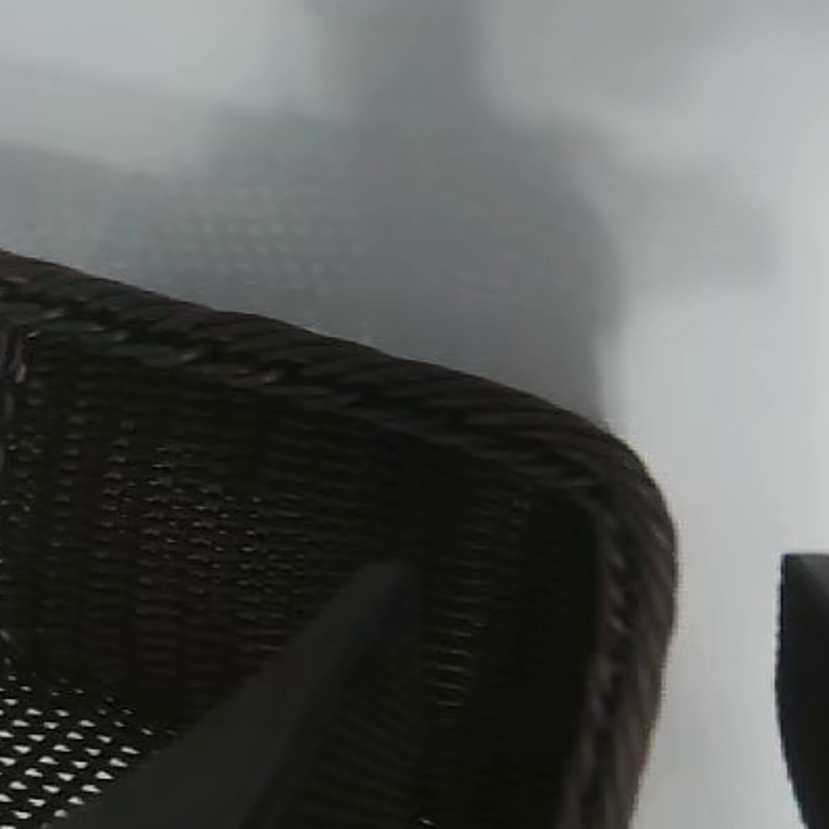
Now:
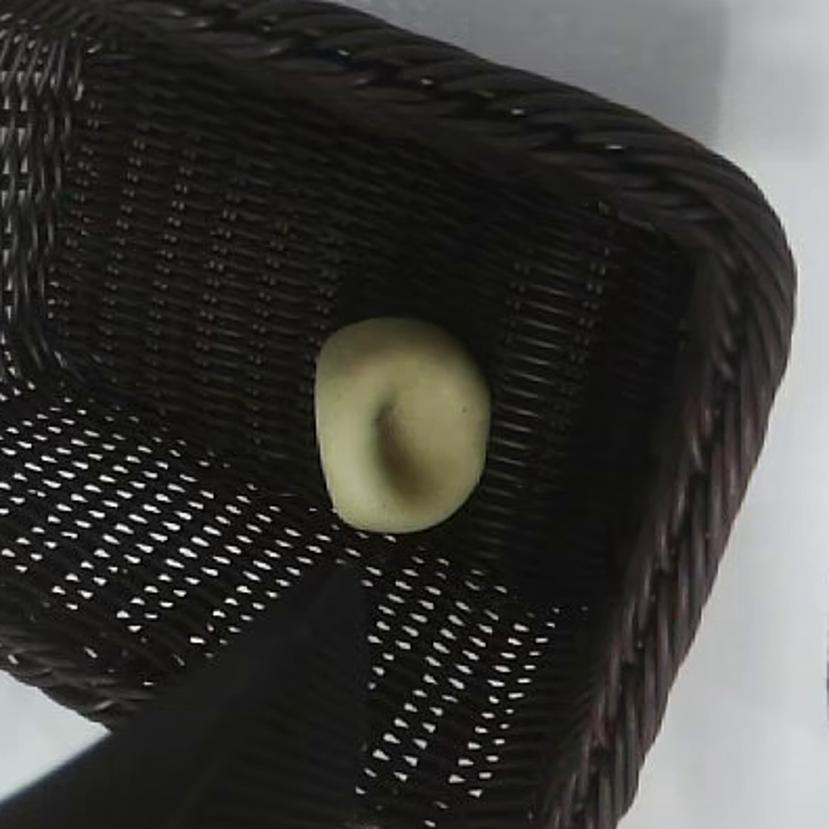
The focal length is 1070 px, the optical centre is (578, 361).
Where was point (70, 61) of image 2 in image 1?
[11, 346]
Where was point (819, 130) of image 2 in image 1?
[711, 364]
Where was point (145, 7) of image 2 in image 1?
[67, 325]
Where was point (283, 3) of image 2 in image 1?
[195, 314]
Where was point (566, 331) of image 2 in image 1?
[494, 569]
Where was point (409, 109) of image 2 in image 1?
[313, 401]
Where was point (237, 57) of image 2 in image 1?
[154, 364]
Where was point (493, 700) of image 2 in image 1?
out of view
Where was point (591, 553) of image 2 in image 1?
[536, 793]
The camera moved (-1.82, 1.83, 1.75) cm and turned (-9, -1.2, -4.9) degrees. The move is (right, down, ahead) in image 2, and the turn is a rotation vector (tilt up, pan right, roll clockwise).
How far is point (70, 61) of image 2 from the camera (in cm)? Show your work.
Match in image 1: (11, 346)
Lens distortion: small
Corrected for the turn = (11, 346) rotated by (9, 1.2, 4.9) degrees = (40, 129)
Disparity in y = 129 - 61 = 68 px
Pixels from centre = 129 - 361 = -232 px
Depth = (focal length * move down - pixels from centre * move ahead) / disparity = (1070 * 1.83 - (-232) * 1.75) / 68 = (1958.1 - (-406)) / 68 = 2364.1 / 68 = 34.8 cm
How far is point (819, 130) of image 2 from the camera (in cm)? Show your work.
Match in image 1: (711, 364)
Lens distortion: small
Corrected for the turn = (711, 364) rotated by (9, 1.2, 4.9) degrees = (742, 207)
Disparity in x = 742 - 819 = -77 px
Pixels from centre = 742 - 578 = 164 px
Depth = (focal length * move right - pixels from centre * move ahead) / disparity = (1070 * (-1.82) - 164 * 1.75) / (-77) = (-1947.4 - 287) / (-77) = -2234.4 / (-77) = 29.0 cm
